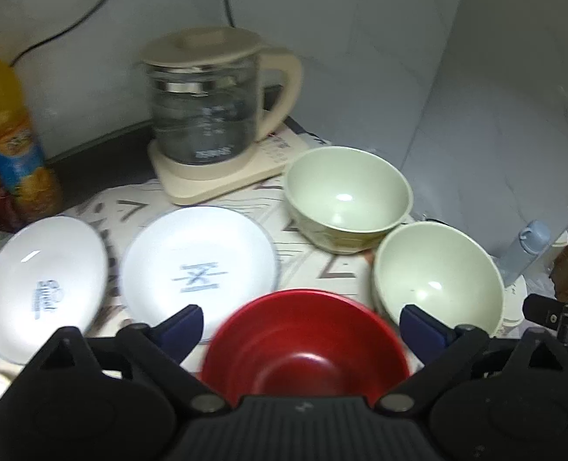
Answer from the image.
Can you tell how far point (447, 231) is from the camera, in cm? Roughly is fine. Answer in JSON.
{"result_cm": 34}
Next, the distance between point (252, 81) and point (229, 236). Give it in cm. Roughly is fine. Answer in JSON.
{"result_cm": 19}
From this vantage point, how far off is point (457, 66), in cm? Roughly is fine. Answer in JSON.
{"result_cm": 75}
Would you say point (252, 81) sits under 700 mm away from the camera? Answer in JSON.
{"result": true}
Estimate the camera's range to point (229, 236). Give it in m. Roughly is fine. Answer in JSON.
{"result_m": 0.38}
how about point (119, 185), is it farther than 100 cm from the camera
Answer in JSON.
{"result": false}
